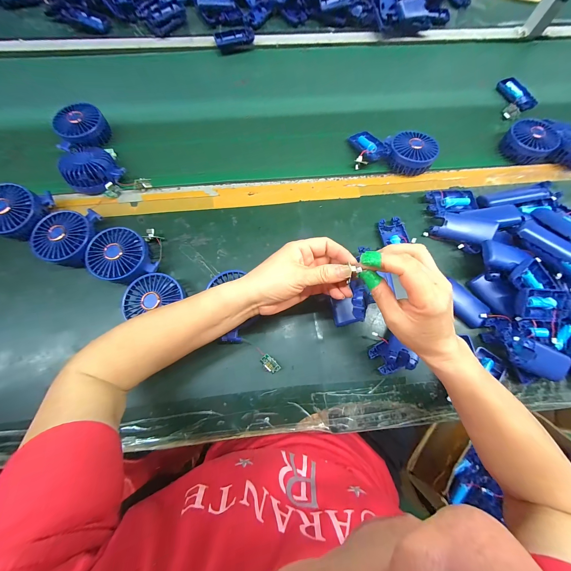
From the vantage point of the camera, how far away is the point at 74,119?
0.44 metres

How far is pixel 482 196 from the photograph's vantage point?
0.44 meters

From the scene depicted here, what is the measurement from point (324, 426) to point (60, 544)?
11.42 inches

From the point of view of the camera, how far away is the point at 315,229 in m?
0.43

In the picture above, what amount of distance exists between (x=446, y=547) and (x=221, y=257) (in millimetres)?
406

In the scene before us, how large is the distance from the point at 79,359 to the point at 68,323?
0.19 meters

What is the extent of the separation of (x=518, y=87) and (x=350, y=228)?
0.54m

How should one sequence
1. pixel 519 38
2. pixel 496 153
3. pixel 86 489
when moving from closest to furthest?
pixel 86 489 → pixel 496 153 → pixel 519 38

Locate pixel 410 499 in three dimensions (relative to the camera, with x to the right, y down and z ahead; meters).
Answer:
(0.363, 0.623, 0.709)

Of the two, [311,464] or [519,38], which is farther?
[519,38]

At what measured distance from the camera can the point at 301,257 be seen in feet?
0.92

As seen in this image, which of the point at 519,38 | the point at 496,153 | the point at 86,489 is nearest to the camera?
the point at 86,489

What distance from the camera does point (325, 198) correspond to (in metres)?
0.46

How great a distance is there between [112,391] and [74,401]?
31 millimetres

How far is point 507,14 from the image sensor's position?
63.5 centimetres

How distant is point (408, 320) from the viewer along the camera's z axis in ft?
0.81

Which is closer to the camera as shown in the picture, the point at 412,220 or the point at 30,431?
the point at 30,431

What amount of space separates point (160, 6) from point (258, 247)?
2.077 feet

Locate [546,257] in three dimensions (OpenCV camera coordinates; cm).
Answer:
(39.3, -4.3, 36.6)

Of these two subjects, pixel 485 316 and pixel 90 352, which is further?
pixel 485 316

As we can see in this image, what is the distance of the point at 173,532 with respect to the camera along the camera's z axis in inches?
7.23

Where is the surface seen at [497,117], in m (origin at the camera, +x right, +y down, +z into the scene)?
(0.459, -0.365, 0.526)

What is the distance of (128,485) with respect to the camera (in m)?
0.52
